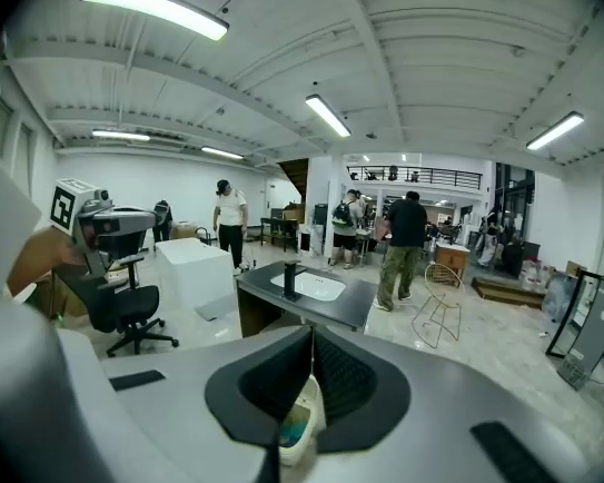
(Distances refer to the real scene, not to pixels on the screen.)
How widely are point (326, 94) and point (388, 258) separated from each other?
98.34 inches

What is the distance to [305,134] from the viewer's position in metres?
3.319

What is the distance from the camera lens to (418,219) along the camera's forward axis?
5.725 ft

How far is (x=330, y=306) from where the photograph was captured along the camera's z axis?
2.509 feet

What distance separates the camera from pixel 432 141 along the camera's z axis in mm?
2537

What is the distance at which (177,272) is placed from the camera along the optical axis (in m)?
1.663

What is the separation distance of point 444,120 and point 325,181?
11.737ft

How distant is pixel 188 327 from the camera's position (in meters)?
1.463

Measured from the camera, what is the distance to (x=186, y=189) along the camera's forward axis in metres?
4.316

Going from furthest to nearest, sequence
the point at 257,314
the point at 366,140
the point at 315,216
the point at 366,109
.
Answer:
1. the point at 315,216
2. the point at 366,140
3. the point at 366,109
4. the point at 257,314

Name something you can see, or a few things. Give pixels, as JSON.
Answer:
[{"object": "bin", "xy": [298, 417]}]

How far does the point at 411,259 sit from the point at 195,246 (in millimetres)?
3152

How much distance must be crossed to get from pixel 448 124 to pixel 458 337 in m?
3.224

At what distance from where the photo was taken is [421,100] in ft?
5.186

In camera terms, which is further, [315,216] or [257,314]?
[315,216]

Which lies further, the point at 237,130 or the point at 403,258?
the point at 237,130

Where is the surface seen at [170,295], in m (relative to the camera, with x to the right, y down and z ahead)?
(-1.842, 0.736, 1.984)

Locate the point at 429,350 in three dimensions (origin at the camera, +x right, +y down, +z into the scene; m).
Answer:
(1.231, 1.077, 1.188)
